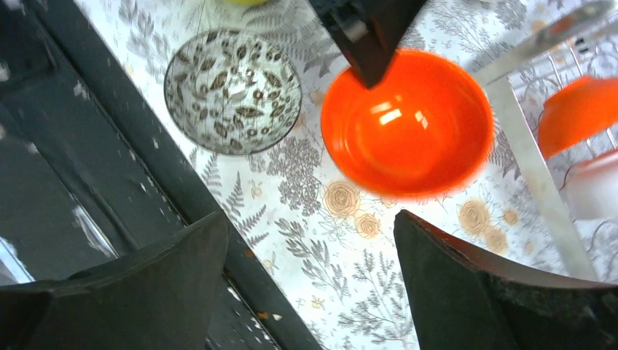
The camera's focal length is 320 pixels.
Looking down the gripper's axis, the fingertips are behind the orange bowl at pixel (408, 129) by 102 mm.
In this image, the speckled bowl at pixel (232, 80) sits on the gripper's left.
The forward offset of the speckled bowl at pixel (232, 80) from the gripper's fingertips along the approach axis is 199 mm.
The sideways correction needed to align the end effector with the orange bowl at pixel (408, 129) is 75 mm right.
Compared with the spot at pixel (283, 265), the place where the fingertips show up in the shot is higher.
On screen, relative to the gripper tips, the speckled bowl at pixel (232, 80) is higher.
